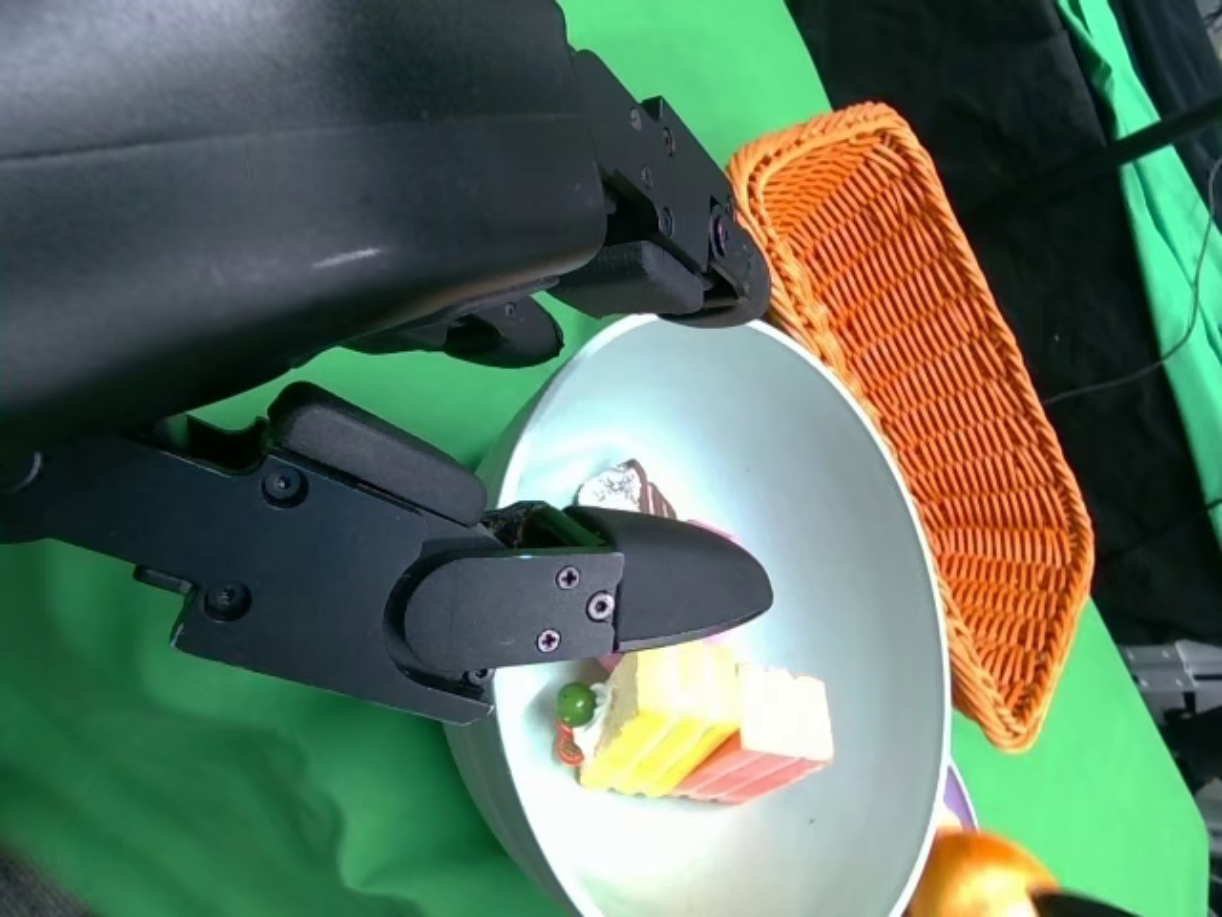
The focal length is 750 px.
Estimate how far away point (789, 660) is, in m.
0.305
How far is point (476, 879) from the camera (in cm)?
24.5
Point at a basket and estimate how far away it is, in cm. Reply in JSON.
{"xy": [881, 287], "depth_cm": 43.0}
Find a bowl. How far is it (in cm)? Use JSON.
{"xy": [757, 444], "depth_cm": 29.7}
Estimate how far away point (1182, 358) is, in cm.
76.5
